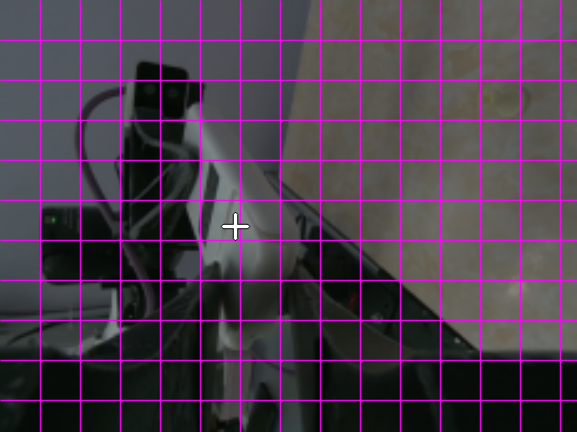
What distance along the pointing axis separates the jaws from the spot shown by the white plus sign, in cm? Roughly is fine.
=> The approach depth from the fingertips to the spot shown by the white plus sign is about 1cm.
